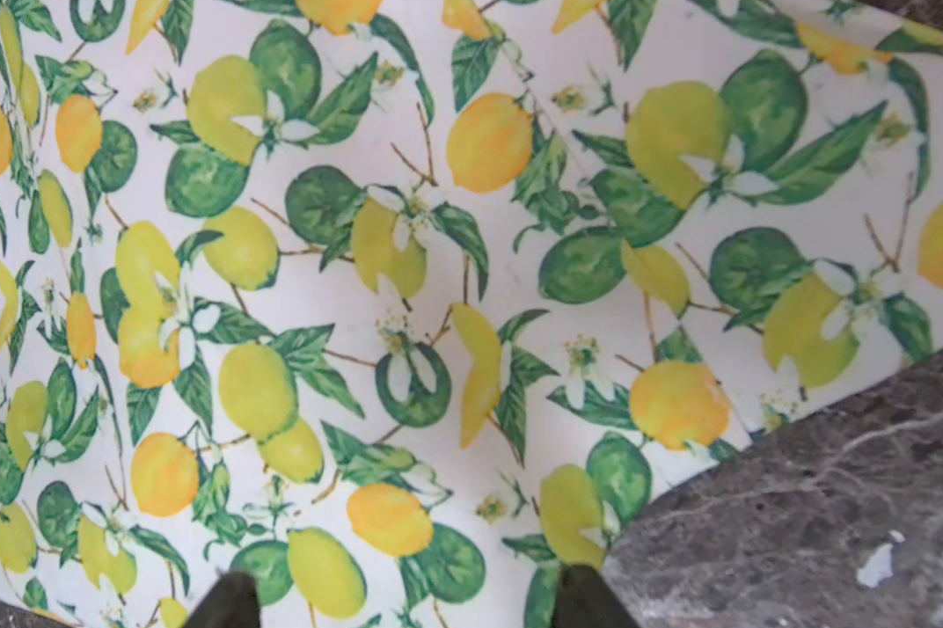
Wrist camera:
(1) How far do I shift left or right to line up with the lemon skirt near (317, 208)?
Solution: 0.021 m left
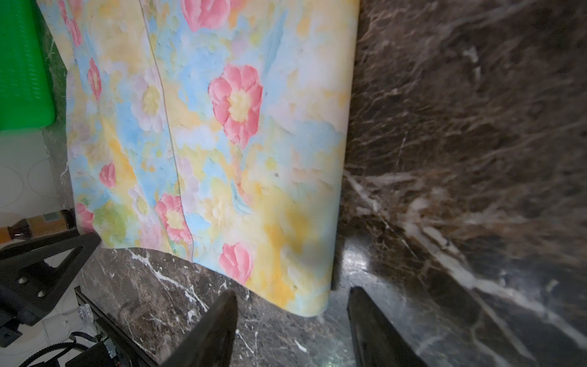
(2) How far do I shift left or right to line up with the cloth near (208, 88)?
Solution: 0.052 m left
